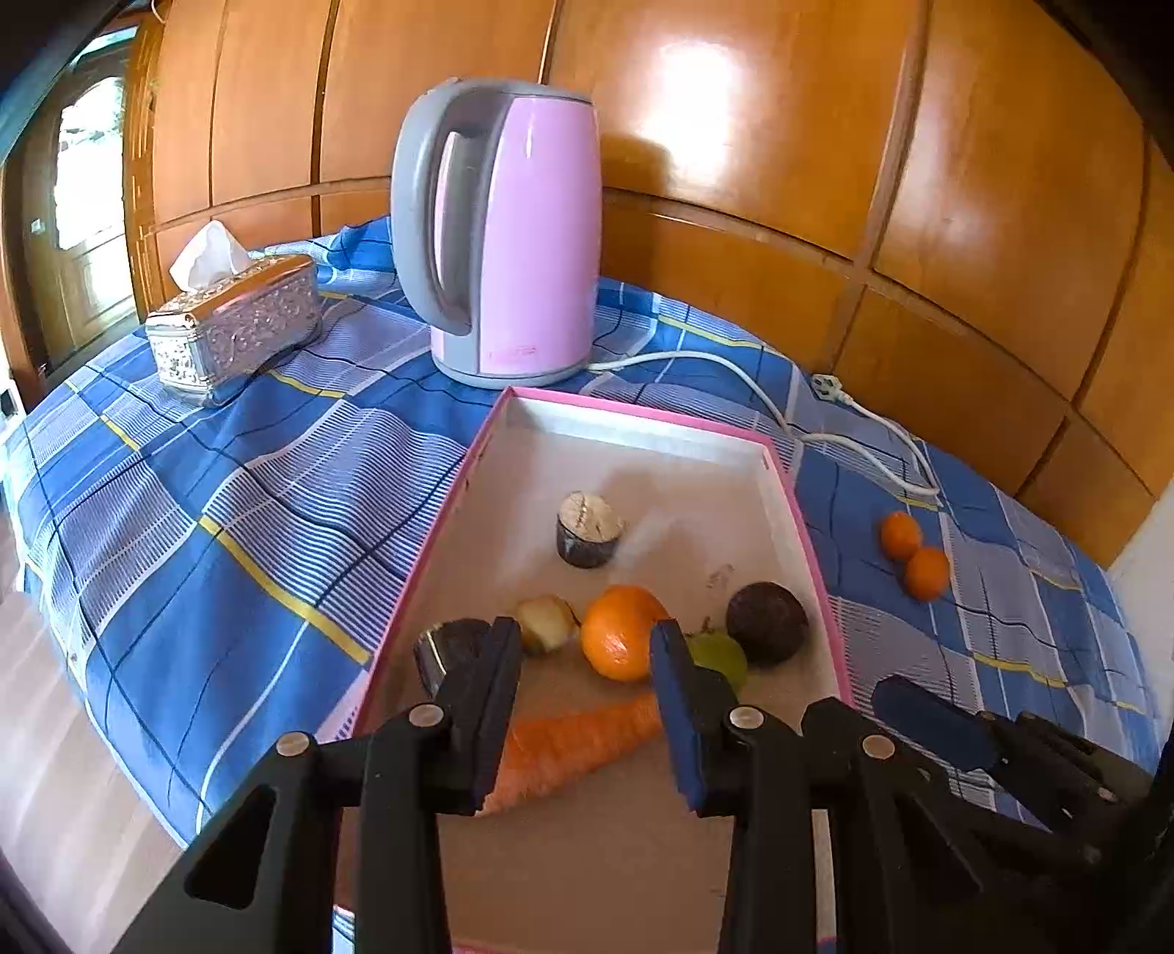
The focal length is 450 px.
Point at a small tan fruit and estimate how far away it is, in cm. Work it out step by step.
Location: (547, 625)
Endpoints: (534, 597), (563, 645)
Size in the image = √((563 - 534)² + (645 - 597)²) = 56 px
Actual size ≈ 2.3 cm
Distance from the camera = focal length · actual size / size in the image = 450 · 2.3 / 56 = 18.5 cm
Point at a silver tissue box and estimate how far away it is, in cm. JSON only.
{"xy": [234, 332], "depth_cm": 28.8}
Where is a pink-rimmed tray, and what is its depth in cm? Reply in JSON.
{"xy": [639, 421], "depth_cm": 29.9}
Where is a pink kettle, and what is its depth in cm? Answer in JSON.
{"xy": [505, 234], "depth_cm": 26.3}
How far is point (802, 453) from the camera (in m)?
0.326
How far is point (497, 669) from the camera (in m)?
0.098
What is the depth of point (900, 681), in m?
0.127
